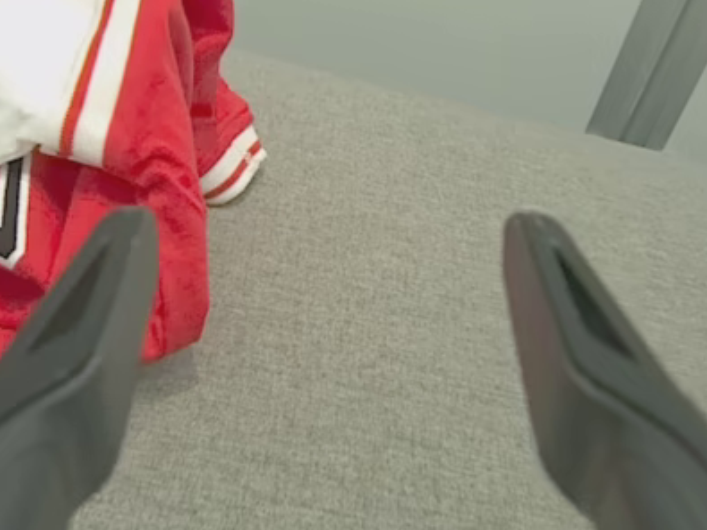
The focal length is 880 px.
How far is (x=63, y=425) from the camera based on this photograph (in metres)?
0.08

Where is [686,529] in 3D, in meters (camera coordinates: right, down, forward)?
(0.025, 0.020, 0.069)

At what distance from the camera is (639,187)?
16.80 inches

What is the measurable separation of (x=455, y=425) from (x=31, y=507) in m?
0.20

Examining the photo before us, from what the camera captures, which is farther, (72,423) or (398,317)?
(398,317)

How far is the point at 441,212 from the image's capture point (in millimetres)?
357

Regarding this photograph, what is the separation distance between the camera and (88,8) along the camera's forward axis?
9.69 inches

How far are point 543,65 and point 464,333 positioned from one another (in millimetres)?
519

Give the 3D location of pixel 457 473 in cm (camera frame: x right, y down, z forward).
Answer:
(2.9, 5.8, 25.2)

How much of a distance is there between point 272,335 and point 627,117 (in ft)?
1.96

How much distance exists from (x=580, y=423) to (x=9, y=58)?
0.662 ft

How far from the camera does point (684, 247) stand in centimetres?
38.1

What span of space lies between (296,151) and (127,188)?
14.3 centimetres

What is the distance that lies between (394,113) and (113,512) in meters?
0.26

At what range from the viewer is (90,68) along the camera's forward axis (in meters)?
0.23

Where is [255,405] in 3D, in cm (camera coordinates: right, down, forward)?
(-2.8, 4.0, 25.2)

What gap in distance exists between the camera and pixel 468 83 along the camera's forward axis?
773mm

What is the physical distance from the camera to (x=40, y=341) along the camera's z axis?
8.4 centimetres

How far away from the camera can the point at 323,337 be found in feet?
0.92
